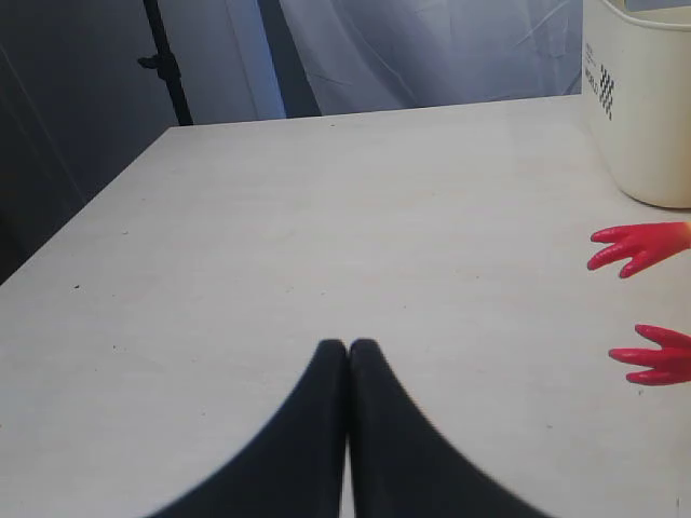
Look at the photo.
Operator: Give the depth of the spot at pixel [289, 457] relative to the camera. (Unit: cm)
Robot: 7.2 centimeters
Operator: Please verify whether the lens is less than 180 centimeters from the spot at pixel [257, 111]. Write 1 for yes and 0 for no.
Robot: 1
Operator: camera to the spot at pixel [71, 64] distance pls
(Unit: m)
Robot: 1.058 meters
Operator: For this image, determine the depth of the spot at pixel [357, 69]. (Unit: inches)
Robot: 36.5 inches
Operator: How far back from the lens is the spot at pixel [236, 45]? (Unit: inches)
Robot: 42.3 inches
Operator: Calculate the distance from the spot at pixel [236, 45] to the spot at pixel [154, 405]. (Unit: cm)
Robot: 88.6 centimeters
